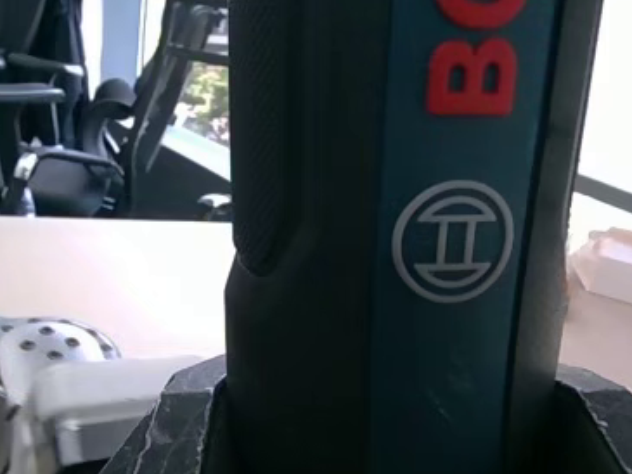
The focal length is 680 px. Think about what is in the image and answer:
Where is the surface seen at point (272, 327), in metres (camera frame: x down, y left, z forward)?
(0.009, 0.004, 0.067)

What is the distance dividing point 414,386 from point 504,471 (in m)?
0.016

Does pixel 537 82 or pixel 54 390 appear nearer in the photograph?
pixel 537 82

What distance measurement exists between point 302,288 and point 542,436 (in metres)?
0.033

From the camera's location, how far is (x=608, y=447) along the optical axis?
0.210 feet

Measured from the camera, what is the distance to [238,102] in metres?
0.066

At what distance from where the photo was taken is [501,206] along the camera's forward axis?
0.062 meters

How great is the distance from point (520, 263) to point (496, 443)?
19 millimetres

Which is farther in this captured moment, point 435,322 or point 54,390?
point 54,390

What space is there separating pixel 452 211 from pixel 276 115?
0.018 meters

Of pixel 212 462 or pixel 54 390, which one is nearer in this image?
pixel 212 462

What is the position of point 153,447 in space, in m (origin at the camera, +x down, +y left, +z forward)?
(0.021, 0.016, 0.067)

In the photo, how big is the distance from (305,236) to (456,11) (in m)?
0.023

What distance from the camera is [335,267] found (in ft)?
0.205

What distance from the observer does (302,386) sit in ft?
0.218

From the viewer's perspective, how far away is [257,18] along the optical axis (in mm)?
63

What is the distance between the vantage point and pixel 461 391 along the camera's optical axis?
6.5 centimetres

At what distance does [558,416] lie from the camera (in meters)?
0.075

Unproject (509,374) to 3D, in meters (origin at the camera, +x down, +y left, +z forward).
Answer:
(0.014, -0.019, 0.066)

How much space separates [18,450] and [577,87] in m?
0.163

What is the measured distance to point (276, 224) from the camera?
65 millimetres
